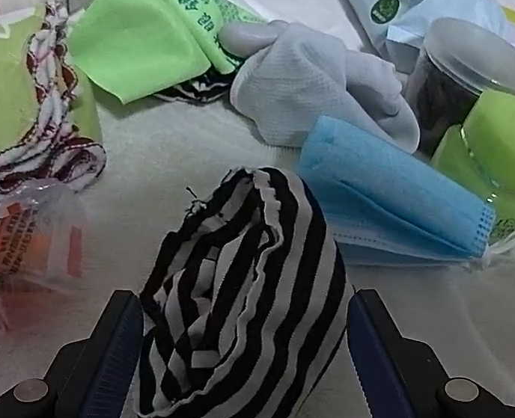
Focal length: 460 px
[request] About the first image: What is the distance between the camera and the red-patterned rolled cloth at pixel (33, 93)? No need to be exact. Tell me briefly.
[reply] It's roughly 15 centimetres from the lens.
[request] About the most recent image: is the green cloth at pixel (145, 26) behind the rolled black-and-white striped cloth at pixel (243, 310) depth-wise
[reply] Yes
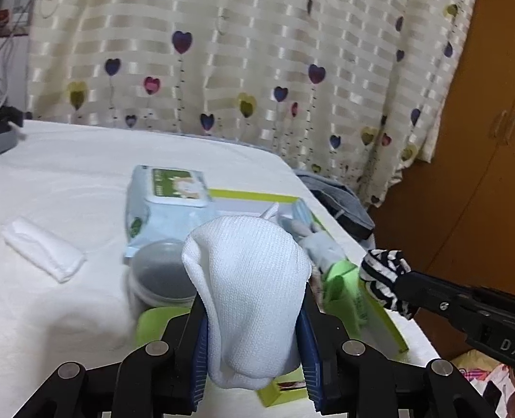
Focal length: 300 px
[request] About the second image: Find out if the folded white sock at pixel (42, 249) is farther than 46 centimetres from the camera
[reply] No
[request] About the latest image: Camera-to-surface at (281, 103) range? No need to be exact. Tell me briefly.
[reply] Maybe 83 centimetres.
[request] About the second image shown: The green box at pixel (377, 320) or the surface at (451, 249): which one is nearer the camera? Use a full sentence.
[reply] The green box at pixel (377, 320) is closer to the camera.
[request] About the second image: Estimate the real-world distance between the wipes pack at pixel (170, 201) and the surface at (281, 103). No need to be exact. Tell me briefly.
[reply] Looks like 64 centimetres.
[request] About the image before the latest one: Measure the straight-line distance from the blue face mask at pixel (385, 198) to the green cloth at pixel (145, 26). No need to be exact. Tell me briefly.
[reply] I'd say 12 centimetres.
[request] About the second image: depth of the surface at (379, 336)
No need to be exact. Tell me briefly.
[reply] About 28 centimetres.
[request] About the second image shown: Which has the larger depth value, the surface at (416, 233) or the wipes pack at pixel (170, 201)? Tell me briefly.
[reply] The surface at (416, 233), by depth.
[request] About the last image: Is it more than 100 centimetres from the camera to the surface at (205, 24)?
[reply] No
